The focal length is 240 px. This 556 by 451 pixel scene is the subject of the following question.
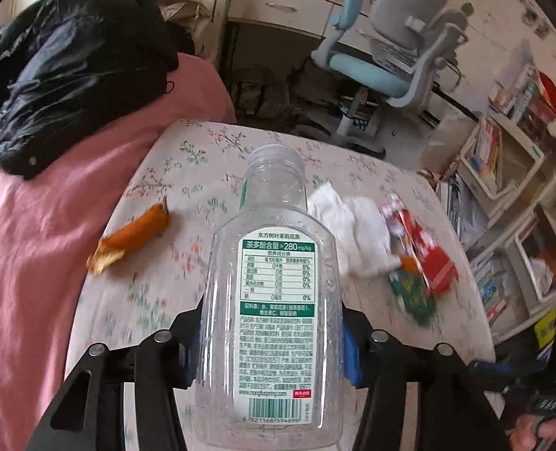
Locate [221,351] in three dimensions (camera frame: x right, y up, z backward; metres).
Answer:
(-0.019, -0.043, -0.070)

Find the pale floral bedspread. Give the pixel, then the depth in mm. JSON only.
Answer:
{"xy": [202, 181], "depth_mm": 253}

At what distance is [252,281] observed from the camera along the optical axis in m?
0.09

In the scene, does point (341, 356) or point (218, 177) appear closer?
point (341, 356)

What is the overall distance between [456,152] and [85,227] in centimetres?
112.3

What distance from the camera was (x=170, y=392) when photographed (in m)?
0.05

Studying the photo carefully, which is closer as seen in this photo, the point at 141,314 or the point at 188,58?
the point at 141,314

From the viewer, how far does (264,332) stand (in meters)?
0.07

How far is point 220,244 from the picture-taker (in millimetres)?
98

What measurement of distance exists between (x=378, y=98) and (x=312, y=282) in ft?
4.45

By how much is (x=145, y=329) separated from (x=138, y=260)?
61 millimetres

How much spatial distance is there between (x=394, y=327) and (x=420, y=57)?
0.79 metres

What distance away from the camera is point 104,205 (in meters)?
0.19

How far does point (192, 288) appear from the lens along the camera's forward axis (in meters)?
0.18

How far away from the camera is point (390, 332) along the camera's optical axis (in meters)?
0.20

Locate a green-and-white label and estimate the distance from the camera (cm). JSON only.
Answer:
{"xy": [274, 308], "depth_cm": 8.1}

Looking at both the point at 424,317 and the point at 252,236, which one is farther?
the point at 424,317

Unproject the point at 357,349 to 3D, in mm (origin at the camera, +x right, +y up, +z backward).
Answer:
(28, -43, -72)

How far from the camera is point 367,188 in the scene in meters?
0.33
